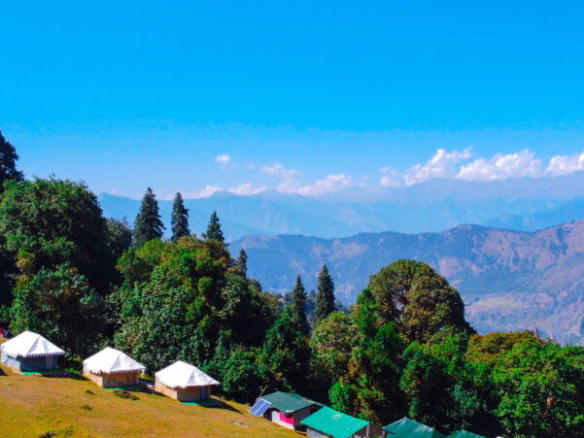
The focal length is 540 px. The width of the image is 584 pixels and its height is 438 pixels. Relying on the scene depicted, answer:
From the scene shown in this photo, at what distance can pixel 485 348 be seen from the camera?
62.4 metres

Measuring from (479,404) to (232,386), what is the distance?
2154 centimetres

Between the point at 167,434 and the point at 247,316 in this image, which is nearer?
the point at 167,434

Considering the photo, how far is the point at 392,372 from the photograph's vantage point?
4521cm

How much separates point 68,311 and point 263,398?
19.6 metres

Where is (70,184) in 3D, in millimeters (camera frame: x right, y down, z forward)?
(-25082, -3838, 61196)

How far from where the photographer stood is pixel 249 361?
156 ft

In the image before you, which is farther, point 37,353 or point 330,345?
point 330,345

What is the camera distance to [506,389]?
1883 inches

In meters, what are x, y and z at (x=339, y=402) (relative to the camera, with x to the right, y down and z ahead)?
(4.01, 15.63, 45.40)

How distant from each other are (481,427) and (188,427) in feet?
92.7

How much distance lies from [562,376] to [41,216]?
5288 centimetres

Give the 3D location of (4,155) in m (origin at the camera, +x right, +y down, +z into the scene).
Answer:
(-35.78, -7.72, 67.26)

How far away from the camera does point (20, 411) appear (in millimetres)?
29050

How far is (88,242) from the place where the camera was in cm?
6043

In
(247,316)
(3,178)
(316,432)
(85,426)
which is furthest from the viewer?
(3,178)

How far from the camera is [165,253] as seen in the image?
61864mm

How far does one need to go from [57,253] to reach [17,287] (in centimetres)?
690

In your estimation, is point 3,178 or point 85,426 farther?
point 3,178

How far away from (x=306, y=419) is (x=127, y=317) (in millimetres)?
22749

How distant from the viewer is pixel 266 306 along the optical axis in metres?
64.6

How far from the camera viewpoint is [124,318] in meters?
53.5

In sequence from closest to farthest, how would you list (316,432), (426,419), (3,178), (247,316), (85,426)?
(85,426), (316,432), (426,419), (247,316), (3,178)
